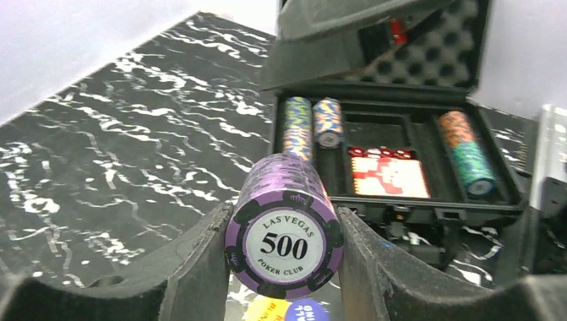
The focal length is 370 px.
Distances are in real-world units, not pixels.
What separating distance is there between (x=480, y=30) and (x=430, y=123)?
0.520ft

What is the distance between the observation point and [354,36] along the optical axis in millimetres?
256

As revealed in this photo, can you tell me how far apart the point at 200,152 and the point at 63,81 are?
0.293 metres

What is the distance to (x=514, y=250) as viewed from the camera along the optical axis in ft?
1.448

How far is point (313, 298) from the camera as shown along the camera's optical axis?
38.9 cm

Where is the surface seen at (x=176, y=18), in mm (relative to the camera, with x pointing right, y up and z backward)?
(-232, 308, -800)

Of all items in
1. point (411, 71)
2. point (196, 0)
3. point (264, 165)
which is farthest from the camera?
point (196, 0)

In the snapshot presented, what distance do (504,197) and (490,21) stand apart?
12.94 inches

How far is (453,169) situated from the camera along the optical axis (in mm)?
500

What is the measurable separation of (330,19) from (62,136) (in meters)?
0.523

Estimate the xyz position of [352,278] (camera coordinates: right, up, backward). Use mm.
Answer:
(21, -35, -108)

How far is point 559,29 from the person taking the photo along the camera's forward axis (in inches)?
22.50

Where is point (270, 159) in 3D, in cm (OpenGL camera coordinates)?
(-0.6, 0.1, -17.2)

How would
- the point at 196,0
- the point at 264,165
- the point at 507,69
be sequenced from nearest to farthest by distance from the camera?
1. the point at 264,165
2. the point at 507,69
3. the point at 196,0

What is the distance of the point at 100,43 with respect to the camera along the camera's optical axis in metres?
0.662

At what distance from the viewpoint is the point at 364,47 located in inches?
9.97

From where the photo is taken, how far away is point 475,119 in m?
0.547

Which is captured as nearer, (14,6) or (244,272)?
(244,272)

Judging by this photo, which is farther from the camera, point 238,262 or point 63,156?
point 63,156

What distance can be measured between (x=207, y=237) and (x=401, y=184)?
39.5cm

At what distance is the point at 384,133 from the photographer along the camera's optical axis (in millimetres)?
568

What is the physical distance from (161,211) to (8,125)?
30.4cm

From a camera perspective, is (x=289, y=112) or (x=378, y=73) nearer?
(x=289, y=112)
